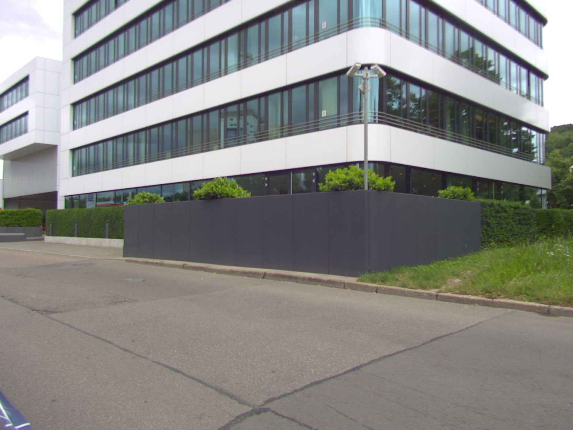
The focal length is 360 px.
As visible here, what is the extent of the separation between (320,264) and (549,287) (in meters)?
4.28

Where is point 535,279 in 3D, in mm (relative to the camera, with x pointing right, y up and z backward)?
(4066, -1023, -5997)

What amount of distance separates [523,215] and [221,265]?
39.3 feet

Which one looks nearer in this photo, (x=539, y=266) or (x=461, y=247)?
(x=539, y=266)

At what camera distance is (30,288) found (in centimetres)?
807

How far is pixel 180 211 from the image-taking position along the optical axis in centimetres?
1156

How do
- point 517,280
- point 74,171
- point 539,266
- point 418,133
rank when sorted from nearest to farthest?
point 517,280
point 539,266
point 418,133
point 74,171

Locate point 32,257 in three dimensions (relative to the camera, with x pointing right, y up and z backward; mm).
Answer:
(-10447, -1709, -14835)

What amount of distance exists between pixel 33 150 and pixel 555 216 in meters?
42.8

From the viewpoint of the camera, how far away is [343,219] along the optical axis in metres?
8.05

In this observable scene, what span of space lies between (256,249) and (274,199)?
54.0 inches

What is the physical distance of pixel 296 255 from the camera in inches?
346

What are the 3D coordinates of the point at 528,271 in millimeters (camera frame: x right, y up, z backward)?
(4685, -1059, -7128)

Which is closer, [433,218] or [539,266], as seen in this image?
[539,266]

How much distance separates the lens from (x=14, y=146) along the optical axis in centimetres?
3634

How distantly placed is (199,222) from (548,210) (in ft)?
57.5

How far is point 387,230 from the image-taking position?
8.09 metres

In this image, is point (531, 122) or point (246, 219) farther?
point (531, 122)

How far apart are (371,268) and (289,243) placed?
84.9 inches

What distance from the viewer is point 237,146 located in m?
17.2

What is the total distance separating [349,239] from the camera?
26.0ft

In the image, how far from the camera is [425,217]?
9.21 meters

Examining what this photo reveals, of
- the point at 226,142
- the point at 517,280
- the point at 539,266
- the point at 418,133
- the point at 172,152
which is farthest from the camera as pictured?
the point at 172,152
